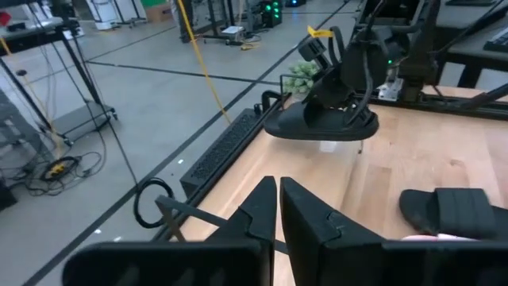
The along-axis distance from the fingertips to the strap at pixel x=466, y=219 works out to 23.2 cm.
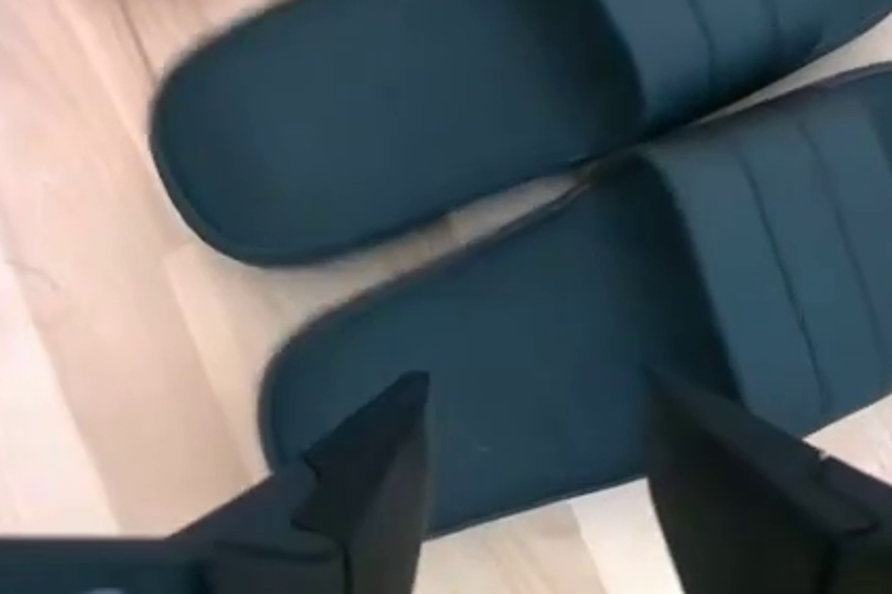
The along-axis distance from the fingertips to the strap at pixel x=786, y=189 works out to 7.7 cm.
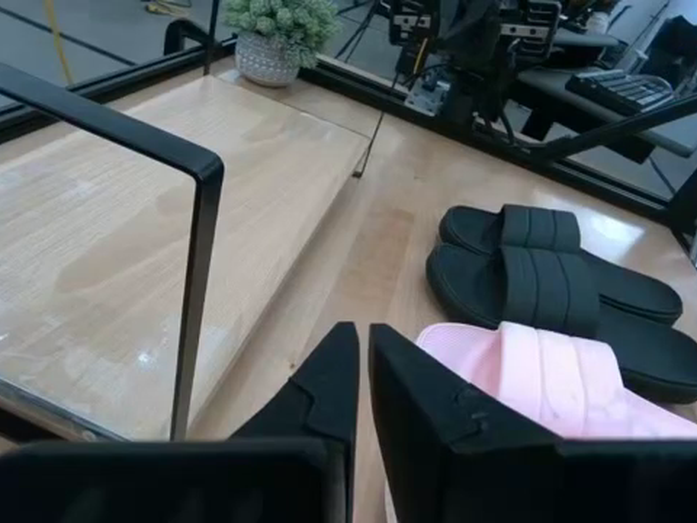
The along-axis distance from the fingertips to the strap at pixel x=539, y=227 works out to 30.9 cm.
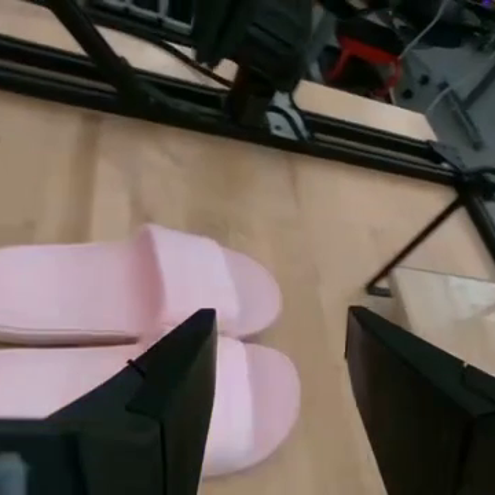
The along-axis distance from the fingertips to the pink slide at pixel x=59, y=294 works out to 20.9 cm.
